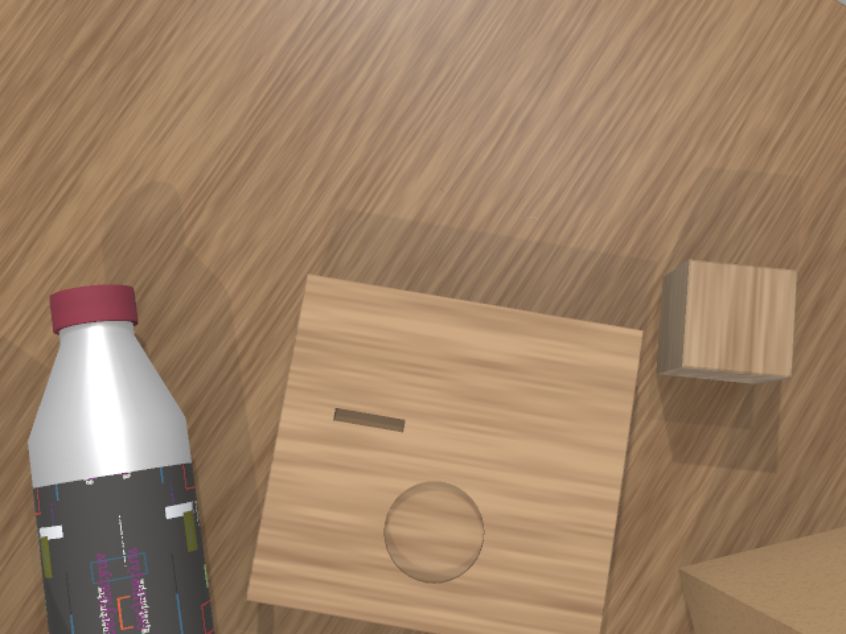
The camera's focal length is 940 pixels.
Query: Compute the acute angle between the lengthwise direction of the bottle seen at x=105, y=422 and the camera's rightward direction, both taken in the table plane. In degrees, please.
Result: 81 deg
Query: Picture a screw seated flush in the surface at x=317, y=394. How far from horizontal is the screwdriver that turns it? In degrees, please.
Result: 90 deg
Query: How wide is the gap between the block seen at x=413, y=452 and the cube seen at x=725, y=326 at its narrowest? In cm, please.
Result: 1.2 cm
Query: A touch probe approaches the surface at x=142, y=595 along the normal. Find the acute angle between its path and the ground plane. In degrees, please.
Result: 64 deg
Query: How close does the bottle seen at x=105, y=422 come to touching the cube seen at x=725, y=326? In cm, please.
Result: 18.0 cm
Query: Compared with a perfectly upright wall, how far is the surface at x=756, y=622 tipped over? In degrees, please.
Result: 0 deg
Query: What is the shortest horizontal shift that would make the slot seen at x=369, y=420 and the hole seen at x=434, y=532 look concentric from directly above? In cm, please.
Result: 4.7 cm
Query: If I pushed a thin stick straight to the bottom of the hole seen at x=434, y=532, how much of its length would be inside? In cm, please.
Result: 0.4 cm
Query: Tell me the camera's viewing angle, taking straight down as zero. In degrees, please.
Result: 7 deg
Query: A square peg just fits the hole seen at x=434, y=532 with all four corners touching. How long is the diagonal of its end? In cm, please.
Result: 3.6 cm
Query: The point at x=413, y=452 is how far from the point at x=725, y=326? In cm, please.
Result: 12.1 cm
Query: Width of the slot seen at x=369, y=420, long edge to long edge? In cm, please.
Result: 0.5 cm
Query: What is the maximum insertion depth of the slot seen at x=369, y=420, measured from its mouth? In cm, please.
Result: 0.6 cm
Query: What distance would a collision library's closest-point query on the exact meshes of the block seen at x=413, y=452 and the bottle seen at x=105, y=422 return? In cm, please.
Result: 1.3 cm
